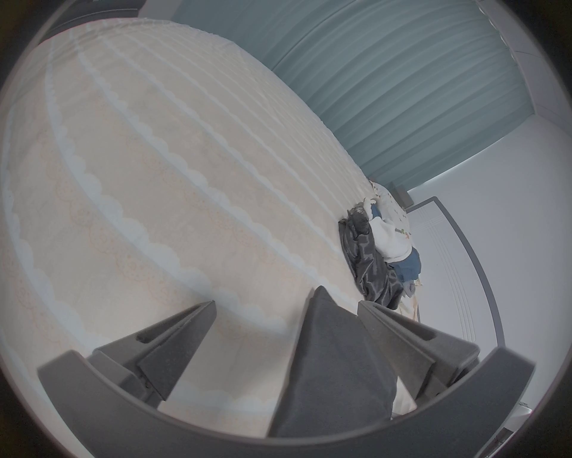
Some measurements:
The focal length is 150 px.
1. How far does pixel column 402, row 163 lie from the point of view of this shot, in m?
The depth of pixel column 402, row 163 is 1.188m.
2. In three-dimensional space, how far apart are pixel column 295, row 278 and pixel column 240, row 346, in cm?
Between pixel column 295, row 278 and pixel column 240, row 346, the distance is 9.4cm.
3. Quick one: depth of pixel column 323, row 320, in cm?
Pixel column 323, row 320 sits 15.1cm from the camera.
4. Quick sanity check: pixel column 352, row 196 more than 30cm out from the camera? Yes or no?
Yes
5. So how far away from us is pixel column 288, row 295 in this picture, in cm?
From where the picture was taken, pixel column 288, row 295 is about 15.6cm away.
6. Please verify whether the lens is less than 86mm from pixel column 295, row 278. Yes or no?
No
